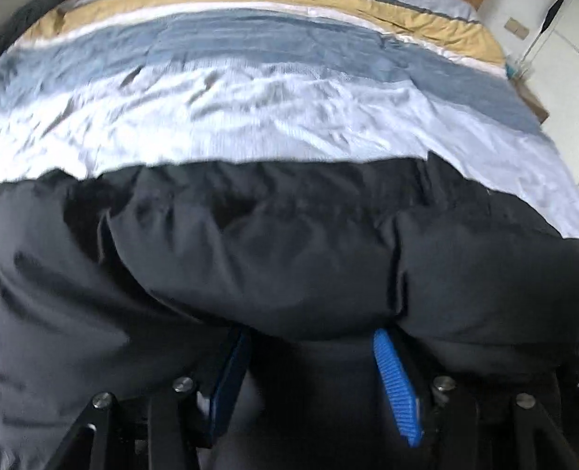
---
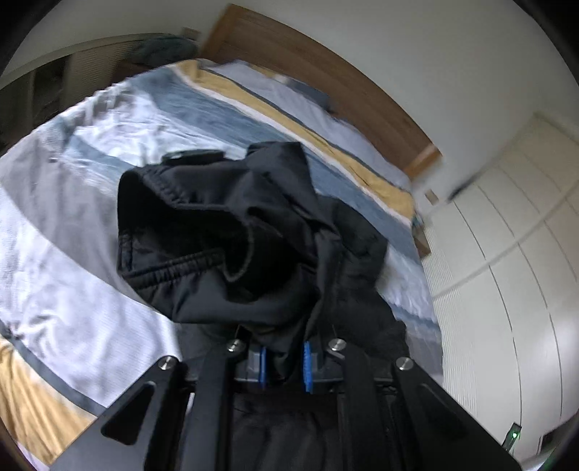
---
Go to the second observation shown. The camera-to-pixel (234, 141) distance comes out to 661 millimeters.
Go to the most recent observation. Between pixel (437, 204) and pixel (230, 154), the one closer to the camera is pixel (230, 154).
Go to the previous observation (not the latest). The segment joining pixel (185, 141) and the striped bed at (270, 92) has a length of 143 millimeters.
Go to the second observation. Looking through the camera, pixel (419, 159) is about 1376 millimeters away.
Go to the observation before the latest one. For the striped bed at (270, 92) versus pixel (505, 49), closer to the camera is the striped bed at (270, 92).
